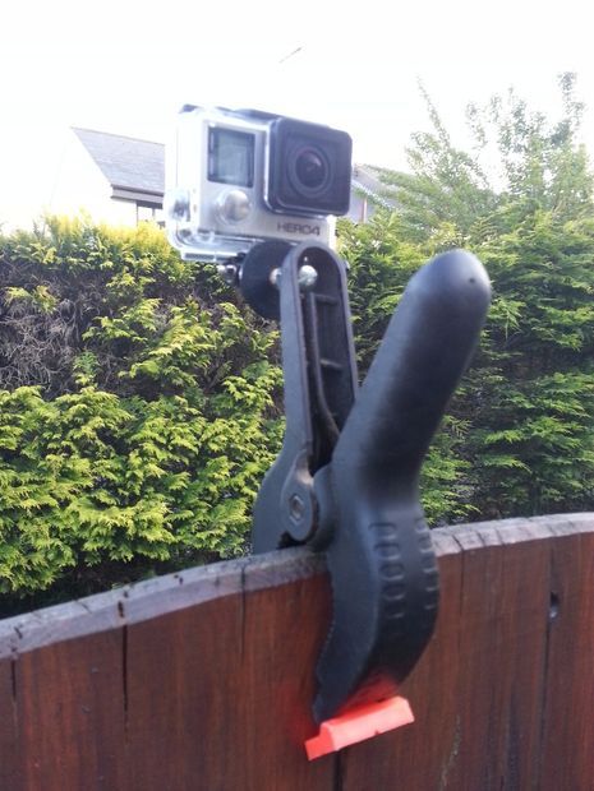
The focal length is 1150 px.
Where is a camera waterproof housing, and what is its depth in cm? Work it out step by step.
Position in the image: (252, 181)
Opposite edges: (166, 192), (350, 170)
Size in the image = sqrt((350 - 166)^2 + (192 - 170)^2) = 185 px
Real size: about 7.0 cm
Depth = focal length * real size / size in the image = 1150 * 7.0 / 185 = 43.5 cm
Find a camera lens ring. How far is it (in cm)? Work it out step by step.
Position in the image: (309, 170)
Opposite edges: (304, 144), (312, 195)
Size in the image = sqrt((312 - 304)^2 + (195 - 144)^2) = 52 px
Real size: about 2.0 cm
Depth = focal length * real size / size in the image = 1150 * 2.0 / 52 = 44.2 cm
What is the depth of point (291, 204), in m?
0.44
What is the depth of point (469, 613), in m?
0.46
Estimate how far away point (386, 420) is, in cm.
37.6
